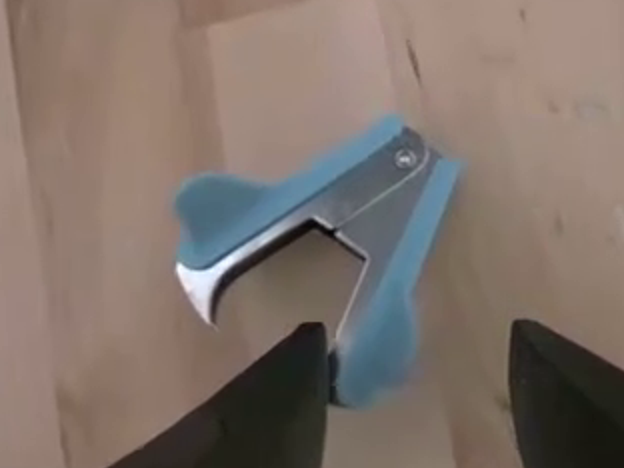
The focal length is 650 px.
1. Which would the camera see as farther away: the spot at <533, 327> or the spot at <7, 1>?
spot at <7, 1>
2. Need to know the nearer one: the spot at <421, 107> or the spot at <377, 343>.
spot at <377, 343>
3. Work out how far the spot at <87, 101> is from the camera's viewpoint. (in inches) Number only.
6.3
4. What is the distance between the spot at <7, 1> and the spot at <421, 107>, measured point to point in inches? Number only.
4.3
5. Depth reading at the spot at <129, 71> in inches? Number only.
6.2
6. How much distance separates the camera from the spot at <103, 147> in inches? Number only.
6.2
